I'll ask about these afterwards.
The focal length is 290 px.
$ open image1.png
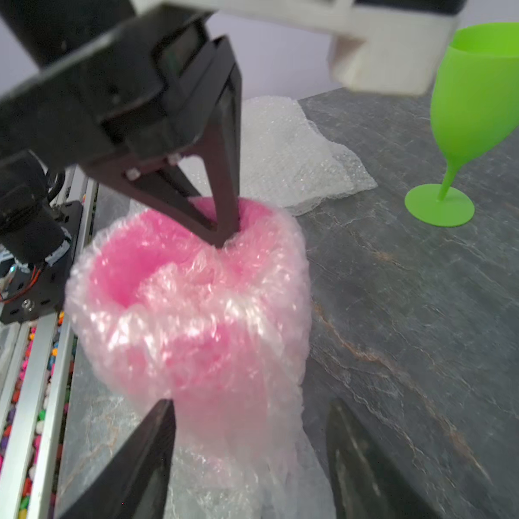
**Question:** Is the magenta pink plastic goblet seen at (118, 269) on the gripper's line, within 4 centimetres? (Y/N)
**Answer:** N

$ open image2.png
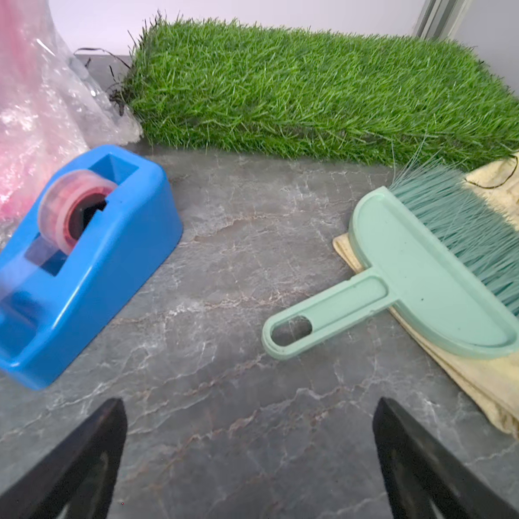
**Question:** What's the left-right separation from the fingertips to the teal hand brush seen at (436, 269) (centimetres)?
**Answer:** right by 11.5

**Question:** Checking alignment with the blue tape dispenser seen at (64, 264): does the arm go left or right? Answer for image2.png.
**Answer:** left

